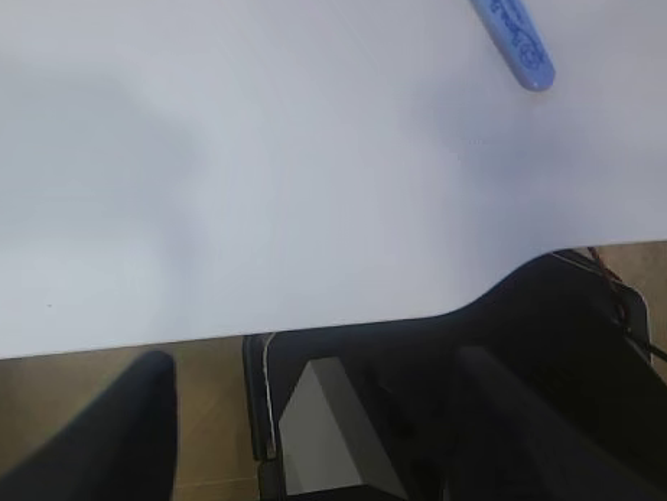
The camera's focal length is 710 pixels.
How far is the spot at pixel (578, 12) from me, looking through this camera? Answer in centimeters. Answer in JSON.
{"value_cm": 31.2}

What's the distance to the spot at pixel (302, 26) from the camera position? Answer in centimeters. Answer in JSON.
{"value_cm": 29.3}

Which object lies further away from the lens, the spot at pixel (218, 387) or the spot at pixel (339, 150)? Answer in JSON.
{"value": "spot at pixel (218, 387)"}

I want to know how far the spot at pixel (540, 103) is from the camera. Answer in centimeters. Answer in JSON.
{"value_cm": 31.4}

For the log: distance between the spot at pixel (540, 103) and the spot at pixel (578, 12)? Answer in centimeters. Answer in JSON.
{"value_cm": 4.2}

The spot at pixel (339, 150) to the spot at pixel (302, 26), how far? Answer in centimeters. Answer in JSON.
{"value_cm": 5.4}

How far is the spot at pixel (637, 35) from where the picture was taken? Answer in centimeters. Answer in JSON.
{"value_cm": 31.7}

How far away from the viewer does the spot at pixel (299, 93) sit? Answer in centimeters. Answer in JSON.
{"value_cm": 29.6}

